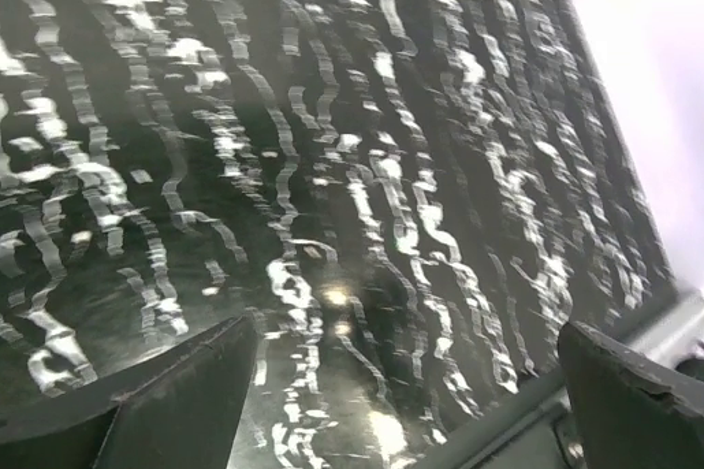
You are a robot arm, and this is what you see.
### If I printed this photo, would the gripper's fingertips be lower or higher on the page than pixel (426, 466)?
The gripper's fingertips are higher in the photo.

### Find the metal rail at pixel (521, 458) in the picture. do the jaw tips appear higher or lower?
The jaw tips are higher in the picture.

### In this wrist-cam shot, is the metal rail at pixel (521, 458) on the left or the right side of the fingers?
That's right.

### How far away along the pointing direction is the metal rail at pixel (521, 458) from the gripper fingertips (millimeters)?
116 mm from the fingertips.

